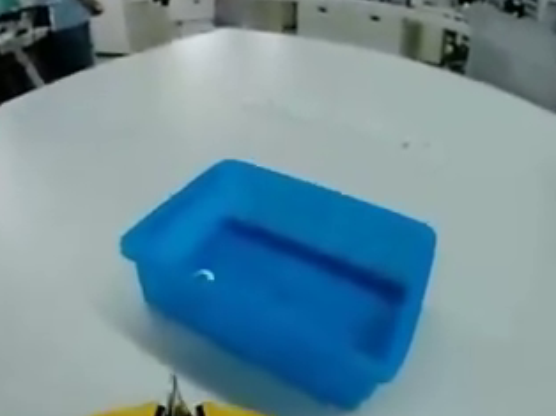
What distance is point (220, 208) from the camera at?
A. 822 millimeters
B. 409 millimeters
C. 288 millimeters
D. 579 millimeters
C. 288 millimeters
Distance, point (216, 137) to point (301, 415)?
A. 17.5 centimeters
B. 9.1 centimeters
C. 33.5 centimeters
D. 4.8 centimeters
C. 33.5 centimeters
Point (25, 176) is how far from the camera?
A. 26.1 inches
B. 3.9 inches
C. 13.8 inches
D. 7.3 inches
C. 13.8 inches
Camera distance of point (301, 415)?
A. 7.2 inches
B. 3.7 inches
A. 7.2 inches
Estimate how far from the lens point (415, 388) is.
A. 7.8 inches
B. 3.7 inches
A. 7.8 inches
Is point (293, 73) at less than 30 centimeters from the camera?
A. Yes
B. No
B. No
